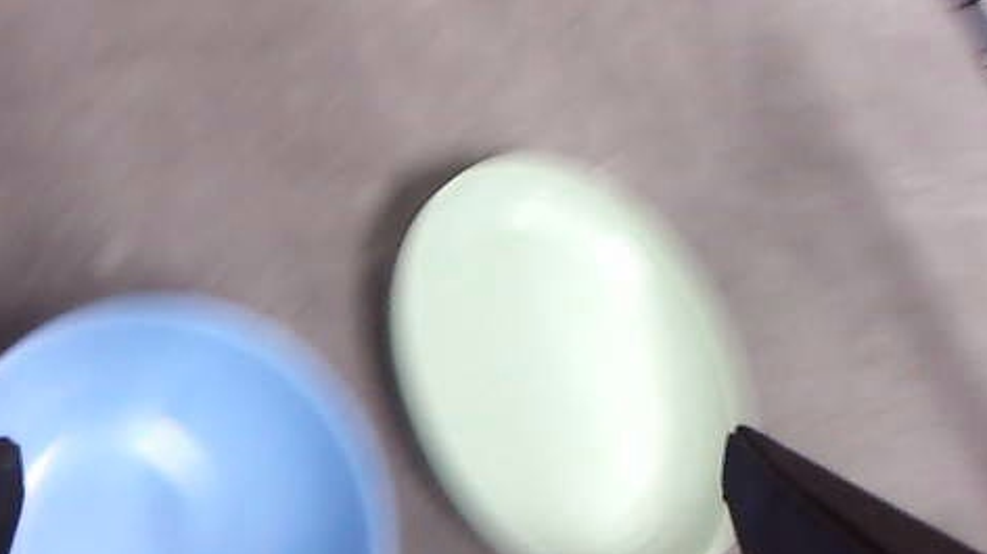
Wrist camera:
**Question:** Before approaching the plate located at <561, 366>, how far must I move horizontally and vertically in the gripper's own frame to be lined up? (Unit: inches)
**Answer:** The alignment correction needed for the plate located at <561, 366> in the gripper's own frame is 3.3 in to the right and 5.6 in down.

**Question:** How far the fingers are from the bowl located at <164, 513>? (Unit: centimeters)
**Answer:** The fingertips are 21.8 cm from the bowl located at <164, 513>.

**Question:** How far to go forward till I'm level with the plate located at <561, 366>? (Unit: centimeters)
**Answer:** Approx. 28.4 cm.

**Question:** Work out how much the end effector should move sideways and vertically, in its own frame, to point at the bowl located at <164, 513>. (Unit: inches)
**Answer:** To line the gripper up with the bowl located at <164, 513> in its own frame, it should move 2.8 in to the left and 5.1 in down.

